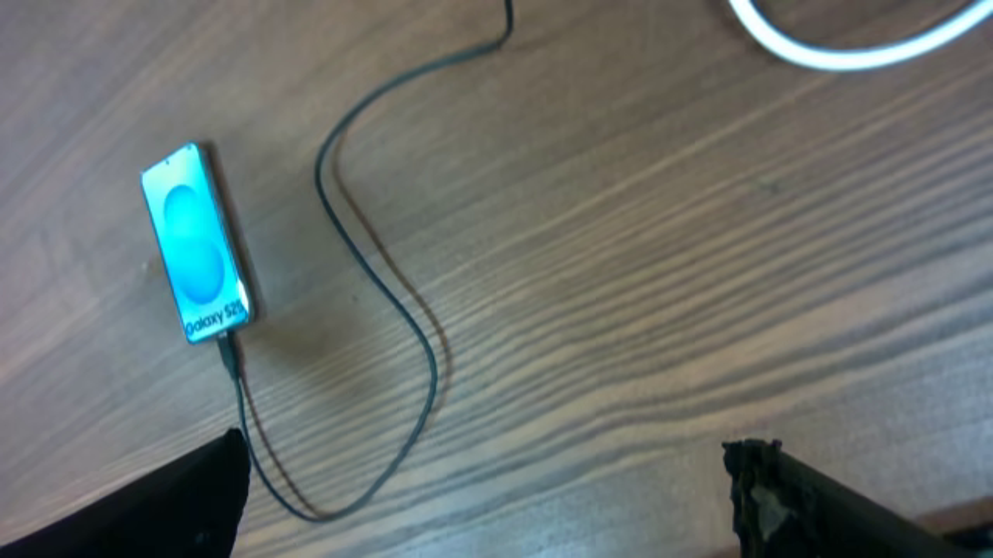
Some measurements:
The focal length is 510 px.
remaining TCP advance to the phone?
~273 mm.

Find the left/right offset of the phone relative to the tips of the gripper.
219 mm to the left.

